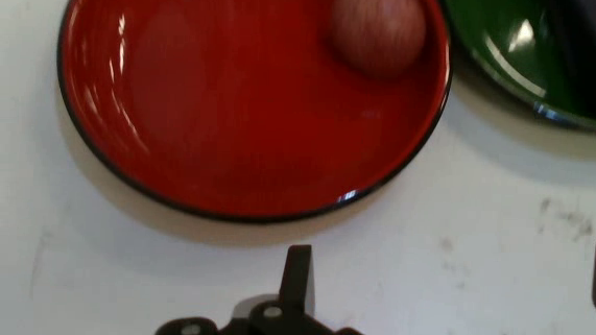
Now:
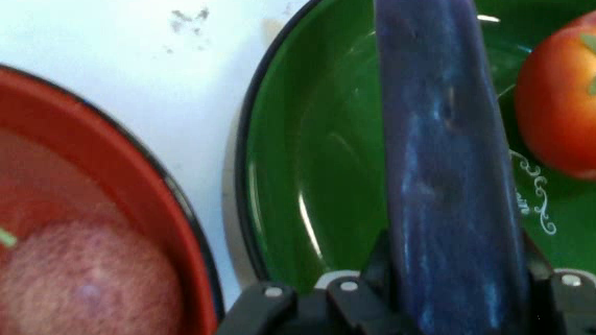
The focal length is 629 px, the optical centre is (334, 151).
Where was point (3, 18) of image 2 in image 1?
out of view
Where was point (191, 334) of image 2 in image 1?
[429, 48]
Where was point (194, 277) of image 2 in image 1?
[433, 16]
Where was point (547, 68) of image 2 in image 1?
out of view
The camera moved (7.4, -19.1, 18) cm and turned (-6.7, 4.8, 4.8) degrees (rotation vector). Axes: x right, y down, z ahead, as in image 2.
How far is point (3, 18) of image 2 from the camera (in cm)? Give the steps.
Same point in image 1: out of view, so can't triangulate
Depth ~ 29.8 cm
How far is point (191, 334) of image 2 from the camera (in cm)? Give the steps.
Same point in image 1: (429, 48)
Lens distortion: small
Without the rotation = (429, 48) rotated by (6.7, -4.8, -4.8) degrees = (365, -34)
Shift in y = -34 - 334 = -368 px
Pixels from centre = -34 - 151 = -185 px
Depth = (focal length * move down - pixels from centre * move ahead) / shift = (629 * (-19.1) - (-185) * 18) / (-368) = (-12013.9 - (-3330)) / (-368) = -8683.9 / (-368) = 23.6 cm
